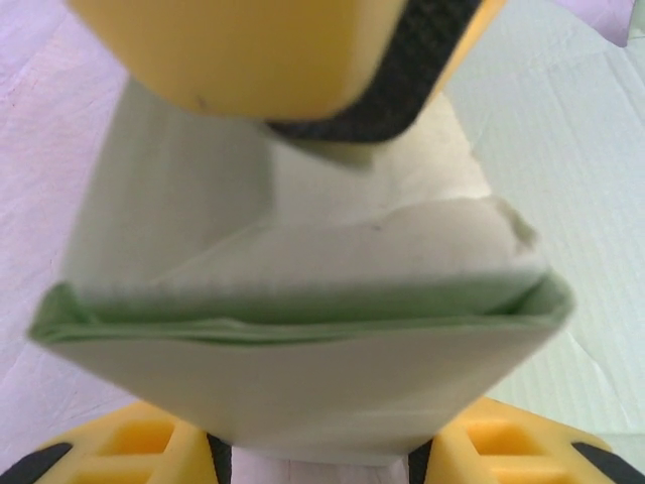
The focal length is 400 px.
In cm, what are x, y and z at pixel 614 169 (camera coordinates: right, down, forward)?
(10.2, -2.5, 13.5)

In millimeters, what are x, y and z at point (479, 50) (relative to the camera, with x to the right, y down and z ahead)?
(72, -85, 174)

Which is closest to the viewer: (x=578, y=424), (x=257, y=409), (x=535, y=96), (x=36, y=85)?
(x=257, y=409)

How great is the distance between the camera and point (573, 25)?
169 millimetres

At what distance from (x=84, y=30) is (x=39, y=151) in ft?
0.335

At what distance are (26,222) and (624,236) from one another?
238 mm

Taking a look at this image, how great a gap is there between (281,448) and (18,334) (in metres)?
0.132

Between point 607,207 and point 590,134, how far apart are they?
0.103 ft

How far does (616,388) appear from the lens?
0.345 ft

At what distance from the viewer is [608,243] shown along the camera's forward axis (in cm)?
12.3

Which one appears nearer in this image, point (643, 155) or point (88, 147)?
point (643, 155)

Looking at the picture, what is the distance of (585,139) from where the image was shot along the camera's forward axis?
142 millimetres

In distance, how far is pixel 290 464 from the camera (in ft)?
0.371

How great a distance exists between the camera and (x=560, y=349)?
11.2 cm

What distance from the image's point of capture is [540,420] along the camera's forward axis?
2.59 inches

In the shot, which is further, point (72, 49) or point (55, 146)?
point (72, 49)

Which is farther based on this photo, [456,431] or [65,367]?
[65,367]

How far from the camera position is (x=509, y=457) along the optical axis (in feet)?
0.186

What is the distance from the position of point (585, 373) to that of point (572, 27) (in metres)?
0.147

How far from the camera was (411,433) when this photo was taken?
68mm

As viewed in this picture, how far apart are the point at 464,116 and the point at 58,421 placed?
186 millimetres

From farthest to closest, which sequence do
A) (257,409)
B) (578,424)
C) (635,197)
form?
(635,197)
(578,424)
(257,409)

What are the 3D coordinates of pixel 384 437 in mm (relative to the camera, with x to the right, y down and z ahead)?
(12, 35, 70)
